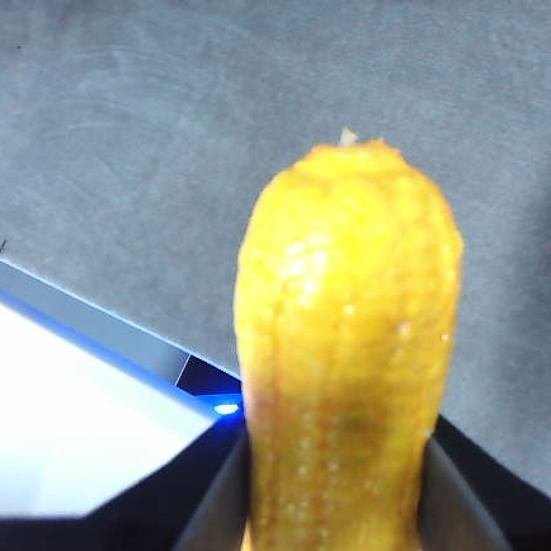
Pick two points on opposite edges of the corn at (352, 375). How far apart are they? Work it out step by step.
Actual span ≈ 3.8 cm
Edge pixels: (241, 375), (447, 375)
Apparent span = 447 − 241 = 206 px
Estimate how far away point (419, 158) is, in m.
0.298
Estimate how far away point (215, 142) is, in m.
0.322
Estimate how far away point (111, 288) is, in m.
0.332
